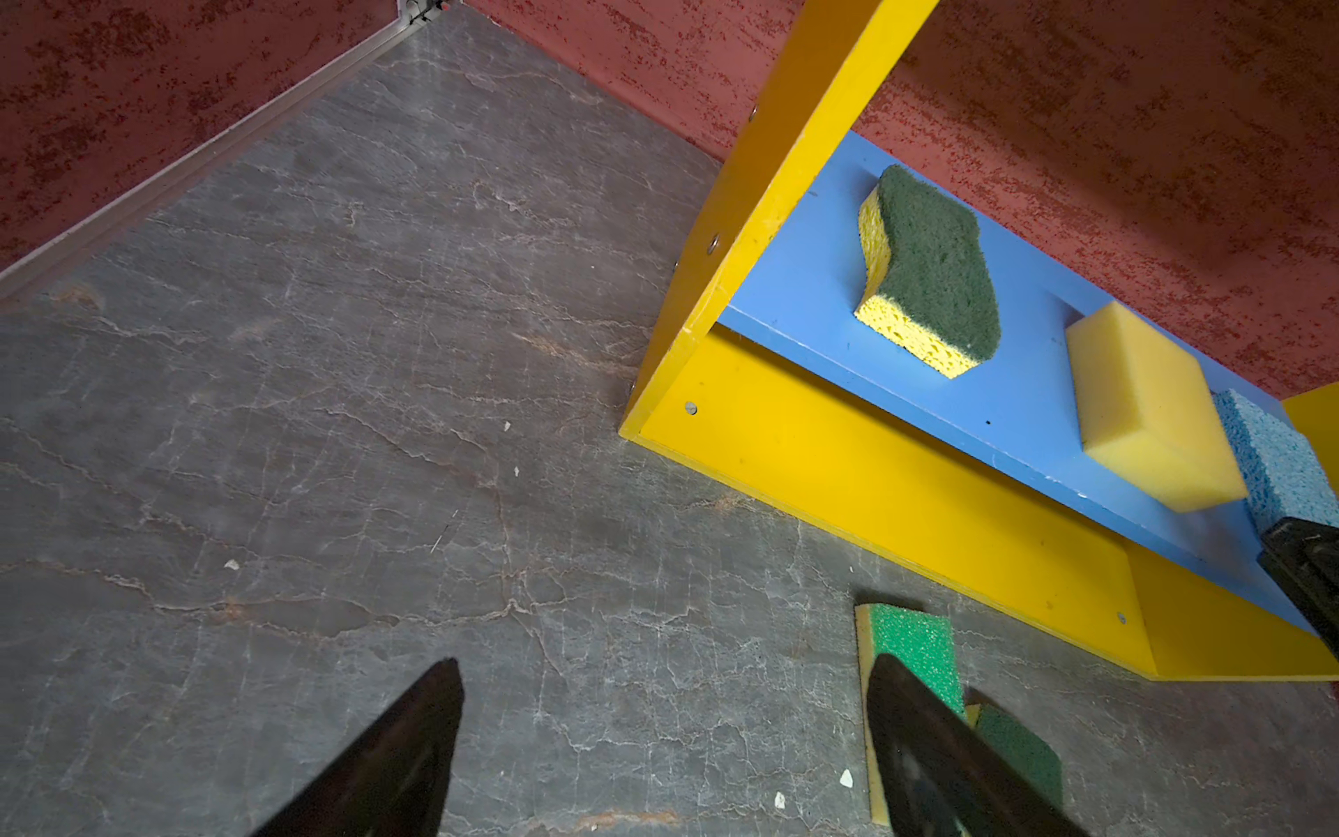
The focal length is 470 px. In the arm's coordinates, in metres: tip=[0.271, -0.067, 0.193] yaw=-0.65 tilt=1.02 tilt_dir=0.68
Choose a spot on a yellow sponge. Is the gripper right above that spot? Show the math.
Yellow sponge: pixel (1151, 425)
Going straight down, the gripper lands at: (533, 694)
Offset right in the image ≈ 0.272 m
Offset up in the image ≈ 0.109 m
Image right, in the arm's axes = (cos(yaw), sin(yaw)) = (cos(-0.65), sin(-0.65)) = (0.796, -0.605)
Image up, in the arm's axes = (-sin(yaw), cos(yaw)) = (0.605, 0.796)
Move = offset right × image right + offset up × image up = 0.272 × (0.796, -0.605) + 0.109 × (0.605, 0.796) = (0.282, -0.078) m
New position = tip + move = (0.271, -0.067) + (0.282, -0.078) = (0.553, -0.145) m
Distance to move = √(0.282² + (-0.078)²) = 0.293 m
Lined up (within 0.02 m)? 0.293 ≥ 0.02, so no
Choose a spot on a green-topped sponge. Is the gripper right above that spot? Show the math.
Green-topped sponge: pixel (913, 635)
Going straight down, the gripper lands at: (533, 694)
Offset right in the image ≈ 0.245 m
Offset up in the image ≈ 0.031 m
Image right, in the arm's axes = (cos(yaw), sin(yaw)) = (cos(-0.65), sin(-0.65)) = (0.796, -0.605)
Image up, in the arm's axes = (-sin(yaw), cos(yaw)) = (0.605, 0.796)
Move = offset right × image right + offset up × image up = 0.245 × (0.796, -0.605) + 0.031 × (0.605, 0.796) = (0.214, -0.124) m
New position = tip + move = (0.271, -0.067) + (0.214, -0.124) = (0.485, -0.191) m
Distance to move = √(0.214² + (-0.124)²) = 0.247 m
Lined up (within 0.02 m)? 0.247 ≥ 0.02, so no
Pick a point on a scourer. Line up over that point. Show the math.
Scourer: pixel (927, 303)
Going straight down, the gripper lands at: (533, 694)
Offset right in the image ≈ 0.146 m
Offset up in the image ≈ 0.153 m
Image right, in the arm's axes = (cos(yaw), sin(yaw)) = (cos(-0.65), sin(-0.65)) = (0.796, -0.605)
Image up, in the arm's axes = (-sin(yaw), cos(yaw)) = (0.605, 0.796)
Move = offset right × image right + offset up × image up = 0.146 × (0.796, -0.605) + 0.153 × (0.605, 0.796) = (0.209, 0.033) m
New position = tip + move = (0.271, -0.067) + (0.209, 0.033) = (0.480, -0.034) m
Distance to move = √(0.209² + 0.033²) = 0.212 m
Lined up already (within 0.02 m)? 0.212 ≥ 0.02, so no
